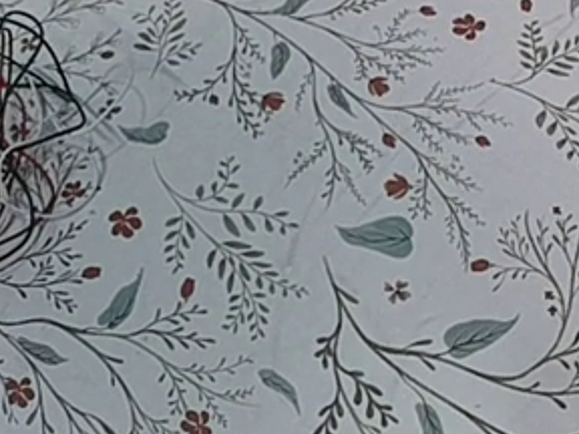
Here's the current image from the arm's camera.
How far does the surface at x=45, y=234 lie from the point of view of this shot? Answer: About 32.9 centimeters
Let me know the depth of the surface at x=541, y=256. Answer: About 28.6 centimeters
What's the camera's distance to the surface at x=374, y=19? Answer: About 35.1 centimeters
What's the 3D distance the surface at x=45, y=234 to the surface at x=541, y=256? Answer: About 23.6 centimeters
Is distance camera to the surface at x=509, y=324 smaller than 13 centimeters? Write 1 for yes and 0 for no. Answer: 0
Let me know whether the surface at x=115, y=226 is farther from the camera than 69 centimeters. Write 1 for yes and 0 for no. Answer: 0
